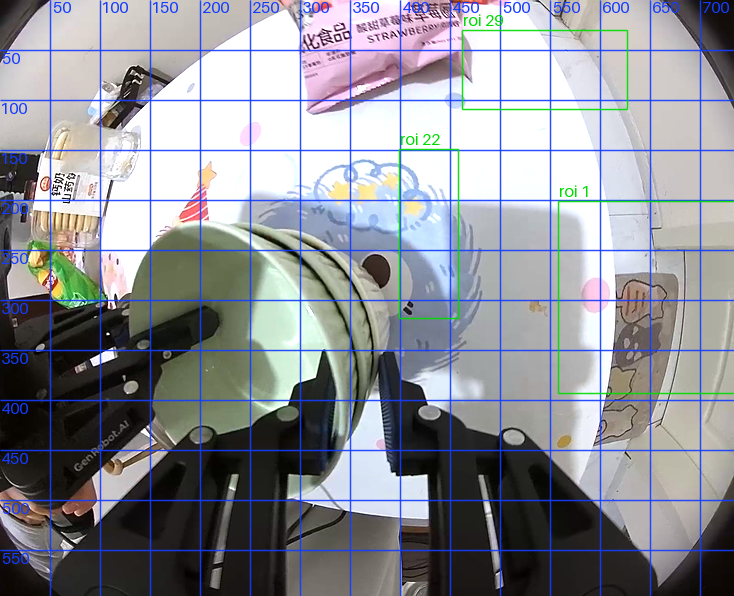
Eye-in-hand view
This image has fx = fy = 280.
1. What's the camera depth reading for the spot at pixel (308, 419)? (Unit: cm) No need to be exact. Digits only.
8
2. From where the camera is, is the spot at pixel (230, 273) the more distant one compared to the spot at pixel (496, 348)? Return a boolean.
False
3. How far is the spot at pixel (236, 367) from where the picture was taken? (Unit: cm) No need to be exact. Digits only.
15
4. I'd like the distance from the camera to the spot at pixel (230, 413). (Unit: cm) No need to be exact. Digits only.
14
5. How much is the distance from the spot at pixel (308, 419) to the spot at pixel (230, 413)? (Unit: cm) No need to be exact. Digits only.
9
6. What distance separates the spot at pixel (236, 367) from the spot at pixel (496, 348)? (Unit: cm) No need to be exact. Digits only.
16
